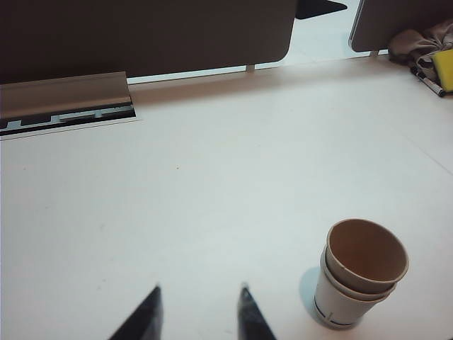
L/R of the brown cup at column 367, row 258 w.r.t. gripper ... Right
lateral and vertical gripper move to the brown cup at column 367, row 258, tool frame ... Right: 15.7 cm / down: 18.1 cm
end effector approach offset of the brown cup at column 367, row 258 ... 20.5 cm
